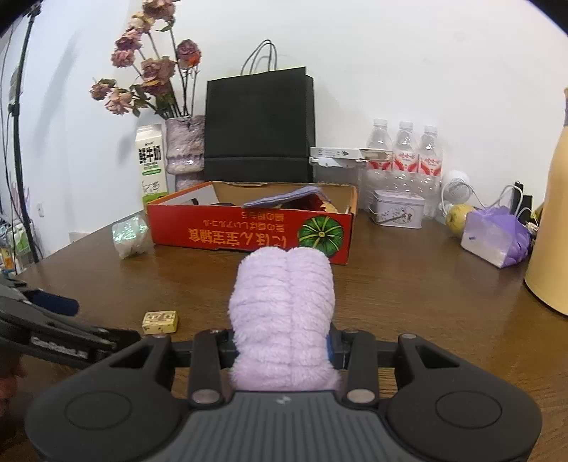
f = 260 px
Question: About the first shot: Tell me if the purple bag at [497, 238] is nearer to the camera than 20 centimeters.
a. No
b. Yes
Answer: a

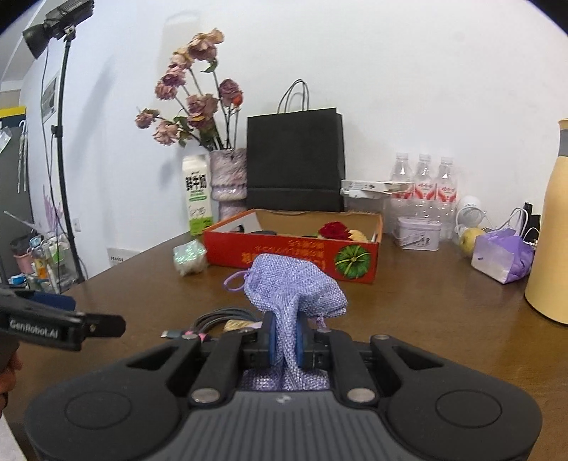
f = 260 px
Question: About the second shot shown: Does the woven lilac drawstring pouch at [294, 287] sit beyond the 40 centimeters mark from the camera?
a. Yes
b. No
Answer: b

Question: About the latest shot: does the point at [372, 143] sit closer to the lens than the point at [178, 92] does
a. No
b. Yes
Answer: b

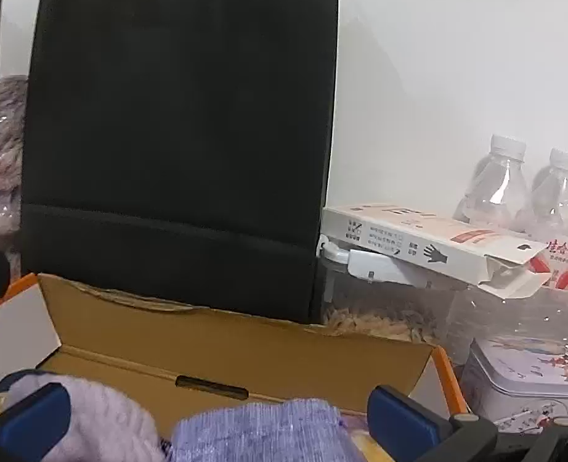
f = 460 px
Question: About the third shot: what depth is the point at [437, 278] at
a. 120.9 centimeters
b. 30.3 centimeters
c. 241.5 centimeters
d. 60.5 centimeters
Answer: b

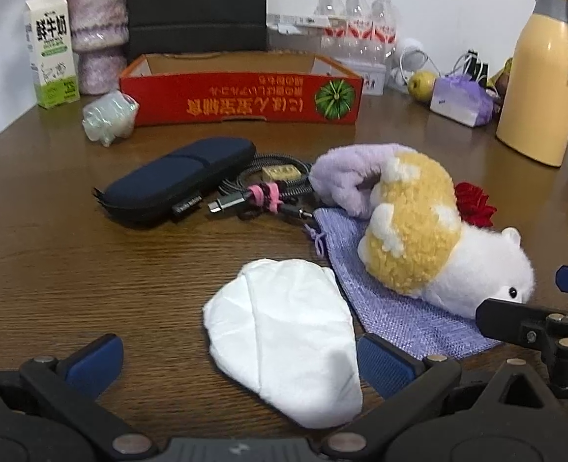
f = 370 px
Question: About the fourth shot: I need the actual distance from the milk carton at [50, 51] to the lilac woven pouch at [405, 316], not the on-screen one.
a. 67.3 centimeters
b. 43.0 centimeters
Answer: a

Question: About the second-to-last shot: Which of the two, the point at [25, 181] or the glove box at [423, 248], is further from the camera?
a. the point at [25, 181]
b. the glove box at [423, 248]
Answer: a

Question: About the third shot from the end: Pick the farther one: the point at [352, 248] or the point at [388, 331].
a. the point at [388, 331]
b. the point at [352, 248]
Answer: b

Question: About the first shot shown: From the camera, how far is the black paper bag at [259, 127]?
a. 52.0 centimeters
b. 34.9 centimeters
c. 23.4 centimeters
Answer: a

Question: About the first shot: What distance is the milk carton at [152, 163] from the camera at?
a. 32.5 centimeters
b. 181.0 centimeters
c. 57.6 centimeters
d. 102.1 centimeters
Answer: c

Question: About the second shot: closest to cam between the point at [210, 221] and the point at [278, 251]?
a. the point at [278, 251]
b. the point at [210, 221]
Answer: a

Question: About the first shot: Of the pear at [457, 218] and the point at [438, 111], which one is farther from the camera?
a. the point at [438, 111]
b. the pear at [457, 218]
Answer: a

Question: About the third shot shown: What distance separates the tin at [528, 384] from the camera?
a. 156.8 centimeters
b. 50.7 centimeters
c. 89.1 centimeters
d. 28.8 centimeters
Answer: d

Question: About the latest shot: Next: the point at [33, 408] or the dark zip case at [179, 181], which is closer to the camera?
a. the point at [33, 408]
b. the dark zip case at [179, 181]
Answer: a

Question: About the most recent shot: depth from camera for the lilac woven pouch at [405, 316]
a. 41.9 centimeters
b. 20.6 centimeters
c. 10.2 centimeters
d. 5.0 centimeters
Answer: b

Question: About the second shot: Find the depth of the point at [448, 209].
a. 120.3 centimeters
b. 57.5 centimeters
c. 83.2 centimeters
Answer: b

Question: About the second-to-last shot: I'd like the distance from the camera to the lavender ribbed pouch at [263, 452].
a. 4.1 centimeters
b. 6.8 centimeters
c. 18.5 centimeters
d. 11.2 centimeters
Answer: c

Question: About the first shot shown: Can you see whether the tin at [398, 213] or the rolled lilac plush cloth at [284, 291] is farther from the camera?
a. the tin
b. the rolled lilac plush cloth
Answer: a

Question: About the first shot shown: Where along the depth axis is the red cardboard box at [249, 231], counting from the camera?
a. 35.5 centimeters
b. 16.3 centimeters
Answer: a

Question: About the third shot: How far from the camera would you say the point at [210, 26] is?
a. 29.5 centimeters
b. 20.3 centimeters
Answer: a

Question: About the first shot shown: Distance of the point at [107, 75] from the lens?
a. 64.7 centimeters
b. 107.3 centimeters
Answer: a

